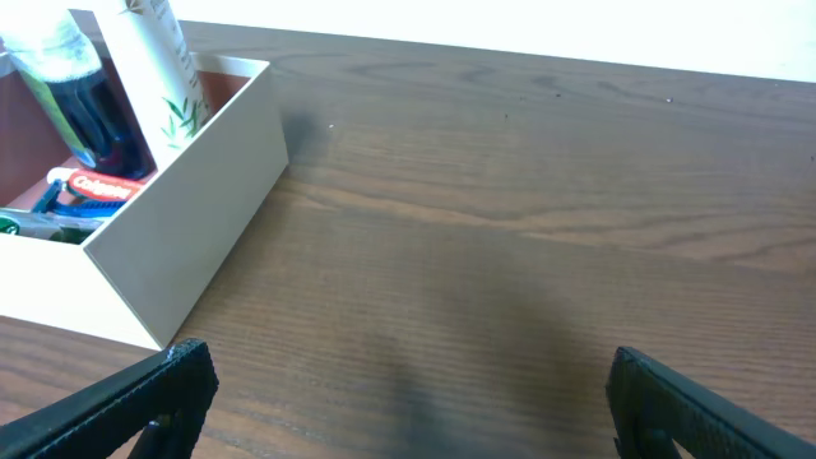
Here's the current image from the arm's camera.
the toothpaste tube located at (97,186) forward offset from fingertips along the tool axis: 21.8 centimetres
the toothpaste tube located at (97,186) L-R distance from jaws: left: 23.1 centimetres
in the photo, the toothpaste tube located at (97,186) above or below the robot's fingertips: above
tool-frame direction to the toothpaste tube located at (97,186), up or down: down
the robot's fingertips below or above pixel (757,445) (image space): above
